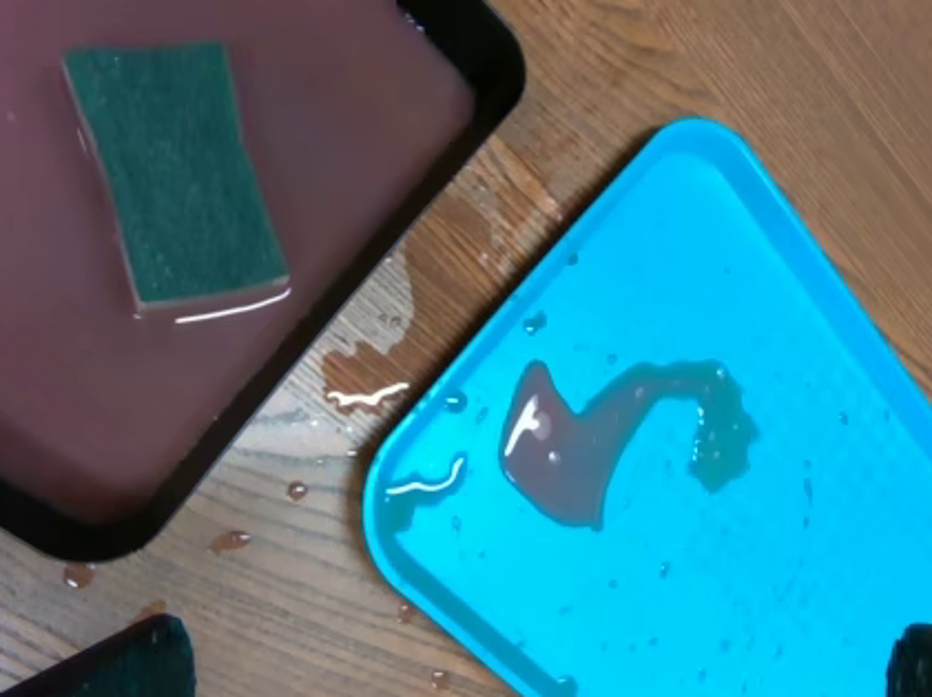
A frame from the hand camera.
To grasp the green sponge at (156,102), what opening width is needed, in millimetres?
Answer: Approximately 47mm
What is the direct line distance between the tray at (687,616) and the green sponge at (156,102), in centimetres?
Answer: Approximately 34.3cm
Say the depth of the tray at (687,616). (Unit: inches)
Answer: Approximately 15.5in
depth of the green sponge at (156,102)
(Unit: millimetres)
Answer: Approximately 253mm
